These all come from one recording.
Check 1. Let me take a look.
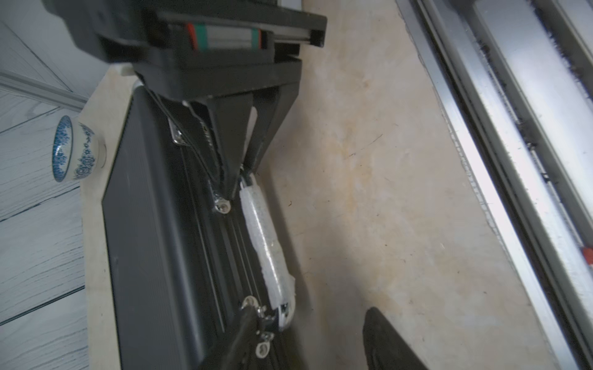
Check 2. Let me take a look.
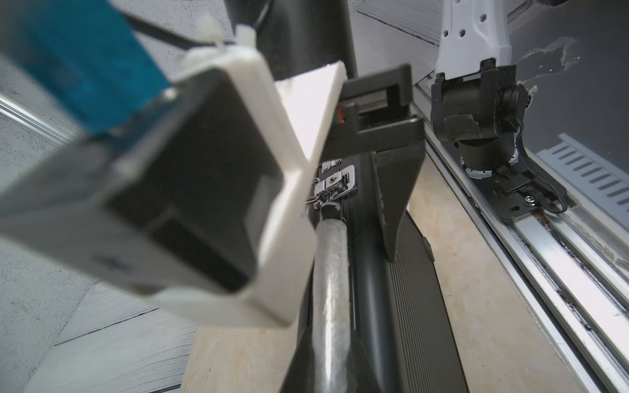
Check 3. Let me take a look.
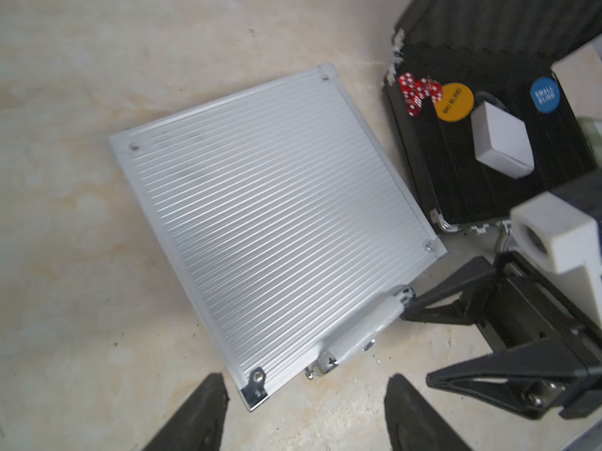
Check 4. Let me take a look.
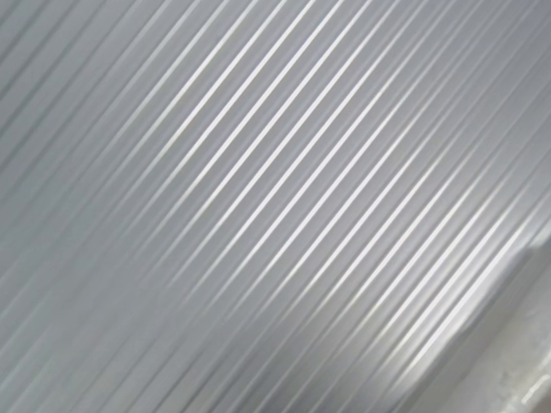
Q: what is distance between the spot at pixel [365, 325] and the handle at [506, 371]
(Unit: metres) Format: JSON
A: {"result_m": 0.031}
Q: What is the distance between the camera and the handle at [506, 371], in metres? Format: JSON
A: {"result_m": 0.083}
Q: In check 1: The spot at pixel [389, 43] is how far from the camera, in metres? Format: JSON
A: {"result_m": 0.168}
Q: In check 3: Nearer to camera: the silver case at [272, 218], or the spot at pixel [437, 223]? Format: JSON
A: {"result": "silver case at [272, 218]"}
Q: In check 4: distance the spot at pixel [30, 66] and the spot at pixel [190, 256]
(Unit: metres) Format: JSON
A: {"result_m": 0.053}
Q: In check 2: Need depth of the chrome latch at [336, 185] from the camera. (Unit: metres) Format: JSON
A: {"result_m": 0.162}
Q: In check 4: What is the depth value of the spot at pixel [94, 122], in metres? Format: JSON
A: {"result_m": 0.105}
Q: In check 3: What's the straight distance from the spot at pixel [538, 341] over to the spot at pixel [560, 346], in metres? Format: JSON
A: {"result_m": 0.009}
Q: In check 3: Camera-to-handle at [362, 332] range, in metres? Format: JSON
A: {"result_m": 0.178}
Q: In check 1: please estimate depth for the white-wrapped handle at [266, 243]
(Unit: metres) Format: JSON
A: {"result_m": 0.131}
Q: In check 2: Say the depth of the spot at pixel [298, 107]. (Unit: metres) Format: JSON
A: {"result_m": 0.082}
